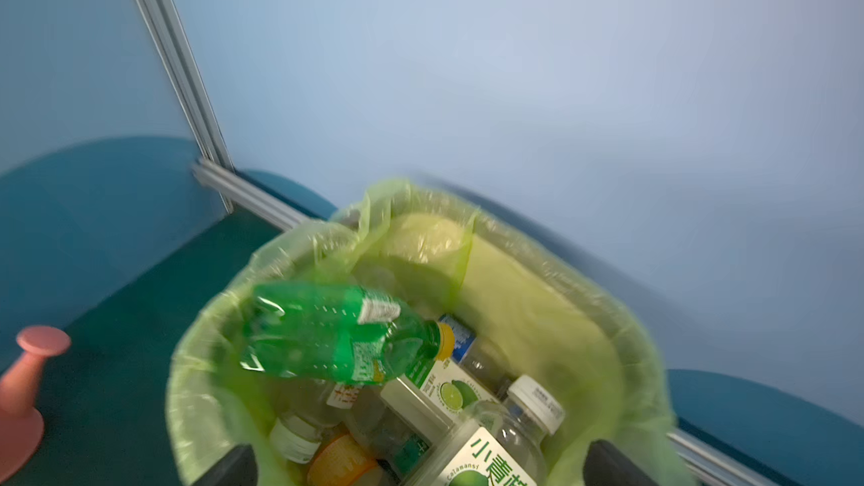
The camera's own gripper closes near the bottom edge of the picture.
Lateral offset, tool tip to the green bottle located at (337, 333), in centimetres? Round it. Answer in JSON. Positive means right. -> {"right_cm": -5}
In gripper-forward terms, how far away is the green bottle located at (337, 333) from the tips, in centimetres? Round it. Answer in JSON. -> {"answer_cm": 13}
